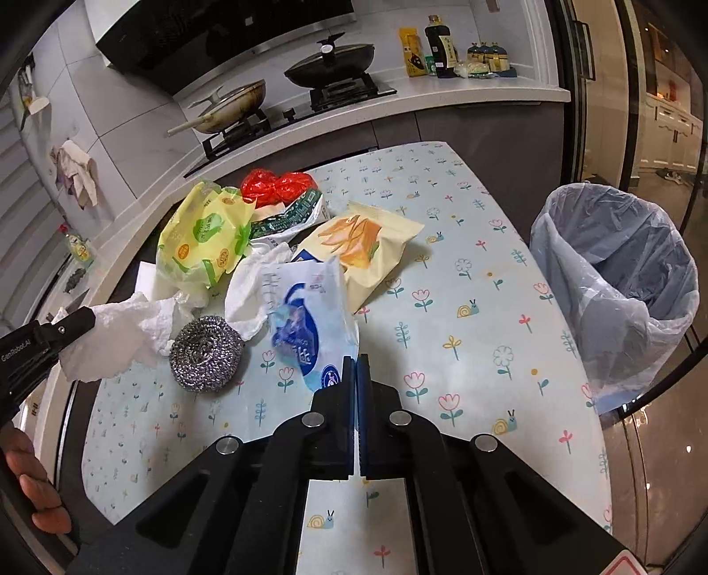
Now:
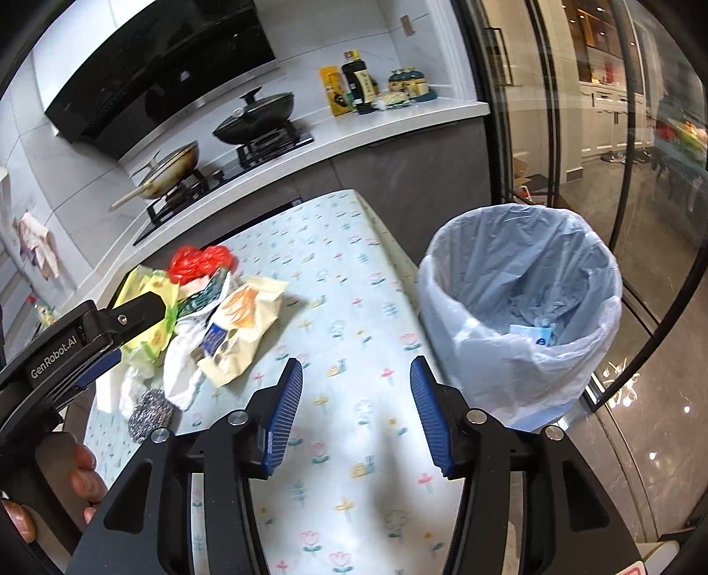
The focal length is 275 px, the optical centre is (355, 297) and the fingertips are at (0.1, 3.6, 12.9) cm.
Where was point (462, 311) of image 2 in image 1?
[592, 268]
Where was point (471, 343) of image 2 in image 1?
[600, 301]
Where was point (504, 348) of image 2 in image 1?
[627, 311]
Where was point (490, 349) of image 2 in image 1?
[617, 310]
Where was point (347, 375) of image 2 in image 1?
[480, 317]
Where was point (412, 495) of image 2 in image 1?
[552, 455]
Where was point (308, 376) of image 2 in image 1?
[432, 315]
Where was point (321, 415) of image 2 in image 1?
[453, 360]
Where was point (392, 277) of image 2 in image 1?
[513, 228]
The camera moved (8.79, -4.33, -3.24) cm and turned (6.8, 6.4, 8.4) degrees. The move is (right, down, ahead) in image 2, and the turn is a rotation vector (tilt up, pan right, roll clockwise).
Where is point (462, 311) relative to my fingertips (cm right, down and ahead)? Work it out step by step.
Match in image 1: (592, 268)
Lens distortion: too large to triangulate
Estimated depth ~ 23.0 cm
Right of the camera ~ 9.4 cm
Down from the camera ~ 1.2 cm
Offset = (right, down, depth) - fingertips = (9.4, 1.2, 23.0) - (0.1, 3.6, 12.9) = (9.3, -2.4, 10.1) cm
Would closing now pinch that exact spot? no
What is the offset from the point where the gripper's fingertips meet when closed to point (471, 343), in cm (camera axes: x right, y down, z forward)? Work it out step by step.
Match in image 1: (600, 301)
Lens distortion: too large to triangulate
Estimated depth ~ 21.5 cm
Right of the camera ~ 9.8 cm
Down from the camera ~ 3.9 cm
Offset = (right, down, depth) - fingertips = (9.8, 3.9, 21.5) - (0.1, 3.6, 12.9) = (9.7, 0.3, 8.6) cm
Would closing now pinch that exact spot? no
